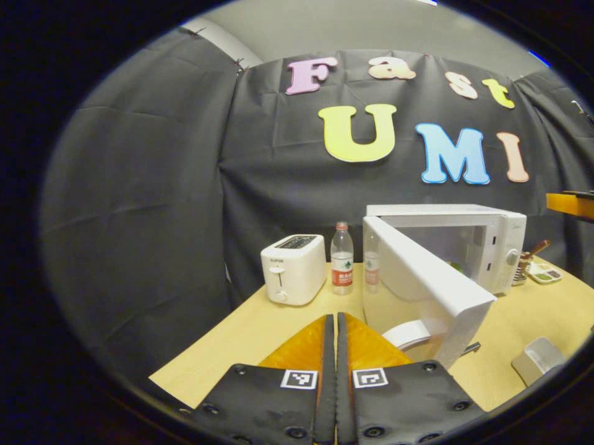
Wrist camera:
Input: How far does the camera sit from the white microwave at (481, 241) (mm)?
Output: about 349 mm
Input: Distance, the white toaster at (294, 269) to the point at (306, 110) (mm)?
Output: about 801 mm
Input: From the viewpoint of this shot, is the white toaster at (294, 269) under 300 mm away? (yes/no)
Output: no
